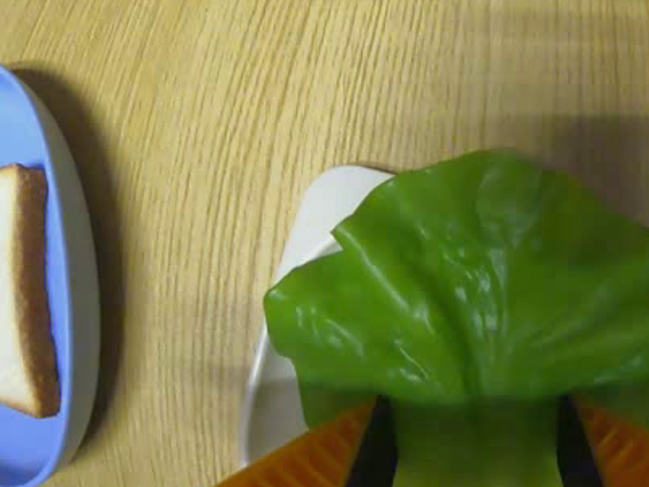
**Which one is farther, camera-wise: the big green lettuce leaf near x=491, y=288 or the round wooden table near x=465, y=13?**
the round wooden table

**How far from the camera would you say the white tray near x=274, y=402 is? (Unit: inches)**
approx. 6.6 in

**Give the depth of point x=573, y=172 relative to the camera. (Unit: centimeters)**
approx. 14.7 cm

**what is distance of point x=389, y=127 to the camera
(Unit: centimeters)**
approx. 16.8 cm

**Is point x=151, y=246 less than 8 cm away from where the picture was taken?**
no

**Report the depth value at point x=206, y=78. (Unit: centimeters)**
approx. 19.2 cm

